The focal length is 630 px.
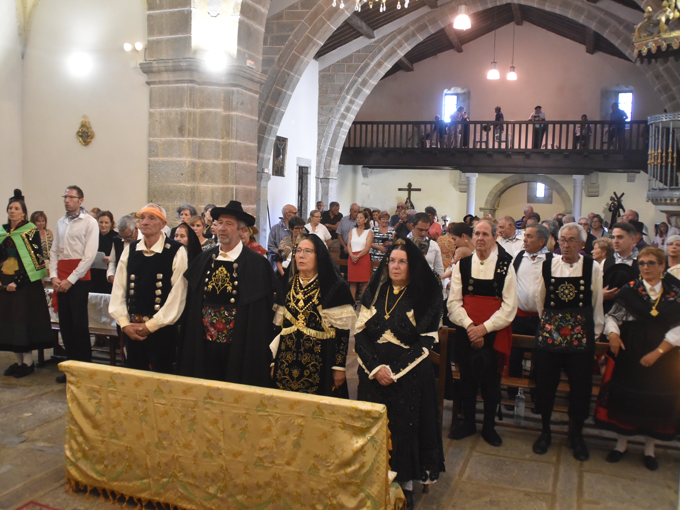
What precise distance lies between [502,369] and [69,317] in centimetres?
345

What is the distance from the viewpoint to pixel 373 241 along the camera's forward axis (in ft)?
27.9

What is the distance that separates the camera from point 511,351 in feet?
15.4

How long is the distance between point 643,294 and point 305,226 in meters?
4.10

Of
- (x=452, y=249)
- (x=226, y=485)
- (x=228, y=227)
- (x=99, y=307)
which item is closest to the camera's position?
(x=226, y=485)

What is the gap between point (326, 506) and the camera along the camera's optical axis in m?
2.80

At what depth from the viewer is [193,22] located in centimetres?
689

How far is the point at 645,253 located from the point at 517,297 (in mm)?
960

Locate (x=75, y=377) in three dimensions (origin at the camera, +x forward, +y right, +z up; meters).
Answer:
(3.20, -1.36, -0.63)

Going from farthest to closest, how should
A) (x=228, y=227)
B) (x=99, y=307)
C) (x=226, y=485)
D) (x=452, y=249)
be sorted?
(x=452, y=249)
(x=99, y=307)
(x=228, y=227)
(x=226, y=485)

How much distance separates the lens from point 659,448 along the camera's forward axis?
162 inches

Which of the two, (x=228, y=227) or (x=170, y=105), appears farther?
(x=170, y=105)

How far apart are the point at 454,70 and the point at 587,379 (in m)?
18.1

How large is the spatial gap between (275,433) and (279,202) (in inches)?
411

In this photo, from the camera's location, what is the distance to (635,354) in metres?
3.83

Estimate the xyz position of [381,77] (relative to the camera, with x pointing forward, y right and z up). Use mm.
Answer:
(16103, 1070, 4560)

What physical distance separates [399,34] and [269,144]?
18.4 feet

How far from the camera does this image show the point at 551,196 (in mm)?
21777

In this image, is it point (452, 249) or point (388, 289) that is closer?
point (388, 289)

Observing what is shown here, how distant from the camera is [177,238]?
16.1ft

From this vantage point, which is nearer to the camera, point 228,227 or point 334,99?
point 228,227

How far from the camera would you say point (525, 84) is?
2003 centimetres

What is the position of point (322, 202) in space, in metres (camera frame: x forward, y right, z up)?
(14.59, -0.41, 1.22)
